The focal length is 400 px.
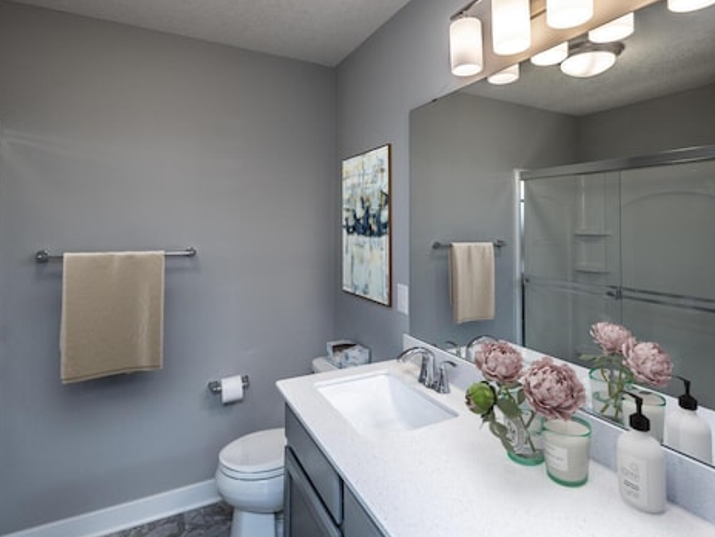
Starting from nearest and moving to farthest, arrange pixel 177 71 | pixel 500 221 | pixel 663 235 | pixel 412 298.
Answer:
pixel 663 235 → pixel 500 221 → pixel 412 298 → pixel 177 71

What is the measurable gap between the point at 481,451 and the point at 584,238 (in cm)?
61

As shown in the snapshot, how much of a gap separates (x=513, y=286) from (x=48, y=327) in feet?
6.66

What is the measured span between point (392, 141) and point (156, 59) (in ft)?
4.18

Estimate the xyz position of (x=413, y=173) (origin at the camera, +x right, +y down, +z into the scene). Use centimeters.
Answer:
(24, -40, 164)

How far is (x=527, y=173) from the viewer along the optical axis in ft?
3.80

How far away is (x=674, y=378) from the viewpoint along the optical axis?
33.1 inches

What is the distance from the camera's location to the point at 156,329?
75.7 inches

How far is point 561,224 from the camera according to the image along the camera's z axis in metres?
1.08

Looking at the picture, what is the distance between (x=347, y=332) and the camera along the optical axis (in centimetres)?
230

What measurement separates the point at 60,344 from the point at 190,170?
38.6 inches

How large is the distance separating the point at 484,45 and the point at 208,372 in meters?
1.98

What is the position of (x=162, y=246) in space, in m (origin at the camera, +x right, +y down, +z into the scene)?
(-0.98, -0.12, 2.05)

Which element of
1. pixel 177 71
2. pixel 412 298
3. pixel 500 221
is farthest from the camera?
pixel 177 71

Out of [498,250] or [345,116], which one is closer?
[498,250]

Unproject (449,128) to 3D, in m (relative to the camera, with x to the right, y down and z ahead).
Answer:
(0.35, -0.53, 1.46)

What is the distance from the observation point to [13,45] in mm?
1767

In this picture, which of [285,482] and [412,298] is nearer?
[285,482]

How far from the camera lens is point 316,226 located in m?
2.38

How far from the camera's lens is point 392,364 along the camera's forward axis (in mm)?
1651

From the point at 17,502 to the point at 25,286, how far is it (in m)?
0.95

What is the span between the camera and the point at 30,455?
6.15 feet

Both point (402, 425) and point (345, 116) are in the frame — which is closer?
point (402, 425)
